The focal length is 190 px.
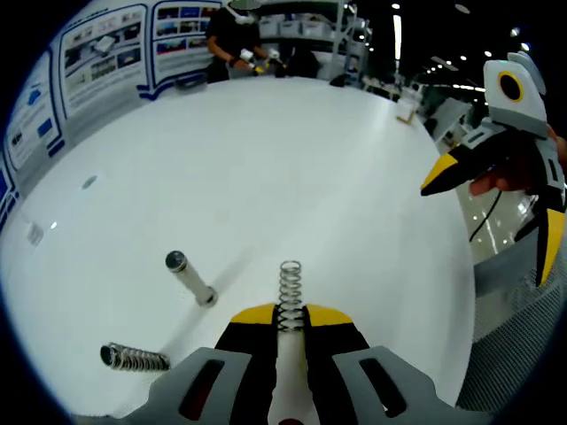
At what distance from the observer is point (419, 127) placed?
23.19 inches

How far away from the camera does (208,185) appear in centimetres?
20.5

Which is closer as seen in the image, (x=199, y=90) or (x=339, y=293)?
(x=339, y=293)

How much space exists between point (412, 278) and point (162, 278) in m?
0.221

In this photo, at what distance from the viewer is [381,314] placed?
4.73 inches

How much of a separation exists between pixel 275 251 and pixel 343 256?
0.194 ft

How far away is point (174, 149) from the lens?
10.38 inches

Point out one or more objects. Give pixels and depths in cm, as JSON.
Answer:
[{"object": "metal pin", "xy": [190, 278], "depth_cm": 8.8}, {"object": "spring", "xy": [290, 284], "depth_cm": 13.4}]

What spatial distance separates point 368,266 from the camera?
150 millimetres

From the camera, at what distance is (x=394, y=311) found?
0.121m

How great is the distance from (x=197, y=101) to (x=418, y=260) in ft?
2.394

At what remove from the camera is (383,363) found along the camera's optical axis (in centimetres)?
4.5

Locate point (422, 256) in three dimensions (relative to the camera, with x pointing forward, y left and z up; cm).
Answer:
(15.9, -14.5, -4.2)

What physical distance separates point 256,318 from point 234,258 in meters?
0.070

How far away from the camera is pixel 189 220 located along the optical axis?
0.548 feet

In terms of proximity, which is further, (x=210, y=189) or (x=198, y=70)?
(x=198, y=70)

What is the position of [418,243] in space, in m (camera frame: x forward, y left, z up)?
(0.171, -0.148, -0.029)

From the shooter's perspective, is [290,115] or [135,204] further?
[290,115]
